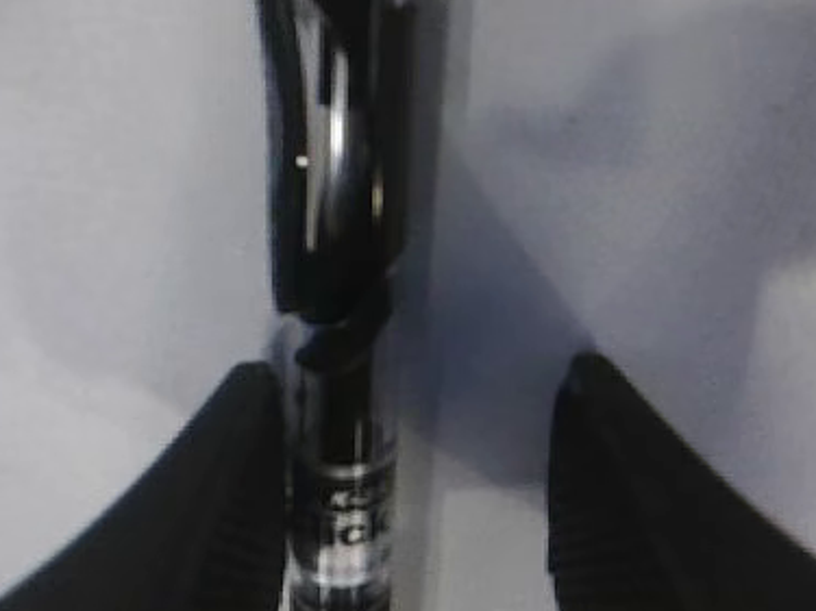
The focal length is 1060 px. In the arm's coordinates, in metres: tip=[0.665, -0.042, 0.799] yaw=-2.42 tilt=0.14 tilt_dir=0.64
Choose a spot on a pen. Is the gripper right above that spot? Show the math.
Pen: pixel (342, 233)
Spot straight below the gripper: (413, 391)
Offset right in the picture ~ -0.007 m
Offset up in the picture ~ 0.024 m
Picture right, in the arm's axes = (cos(yaw), sin(yaw)) = (cos(-2.42), sin(-2.42)) = (-0.751, -0.661)
Picture up, in the arm's axes = (-sin(yaw), cos(yaw)) = (0.661, -0.751)
Move = offset right * picture right + offset up * picture up = -0.007 * (-0.751, -0.661) + 0.024 * (0.661, -0.751) = (0.021, -0.013) m
Goal = tip + move = (0.665, -0.042) + (0.021, -0.013) = (0.686, -0.055) m
Length of the move = sqrt(0.021**2 + (-0.013)**2) = 0.025 m
Lined up (within 0.02 m)? 0.025 >= 0.02, so no
